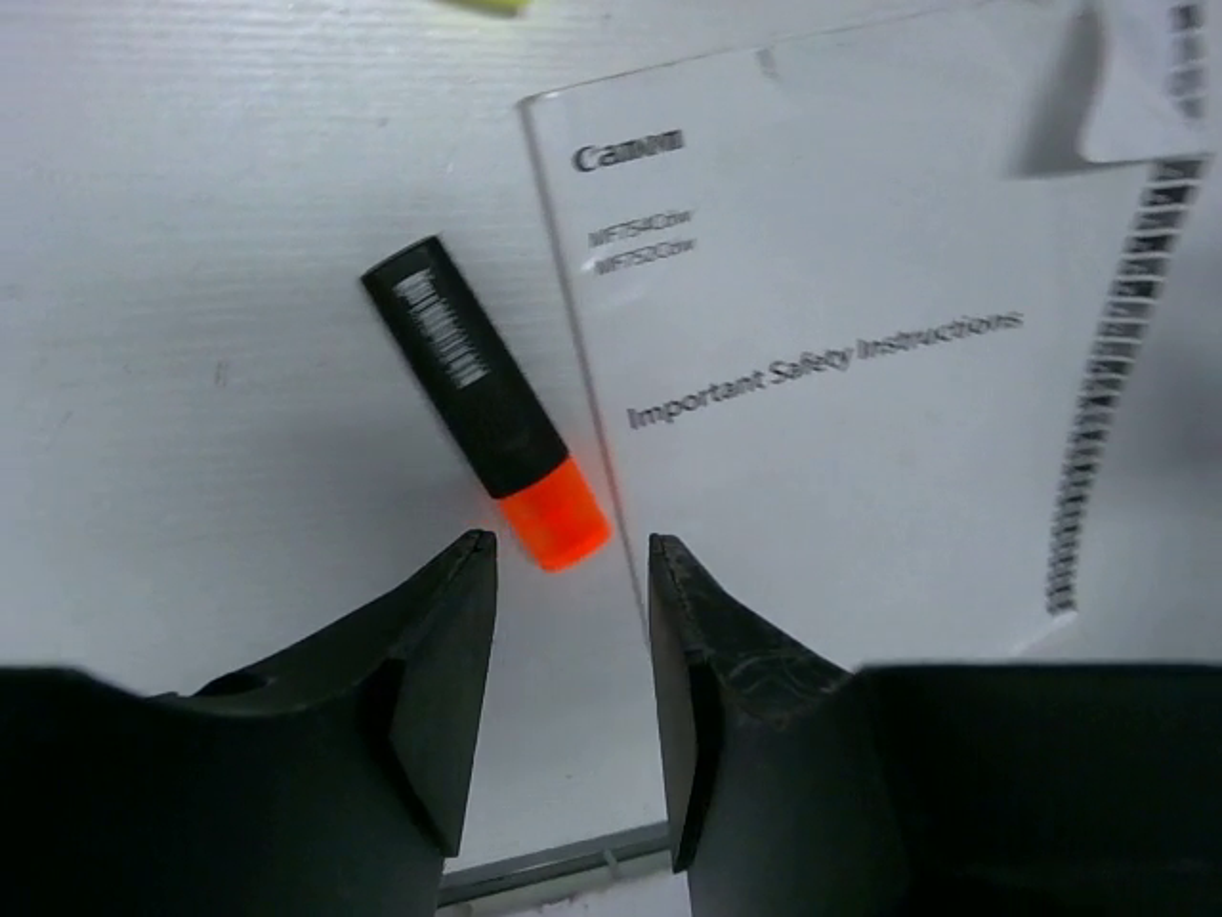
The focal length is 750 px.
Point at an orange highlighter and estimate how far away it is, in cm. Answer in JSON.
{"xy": [489, 402], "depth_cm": 20.9}
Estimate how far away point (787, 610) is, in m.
0.284
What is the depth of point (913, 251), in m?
0.227
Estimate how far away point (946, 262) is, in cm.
23.0
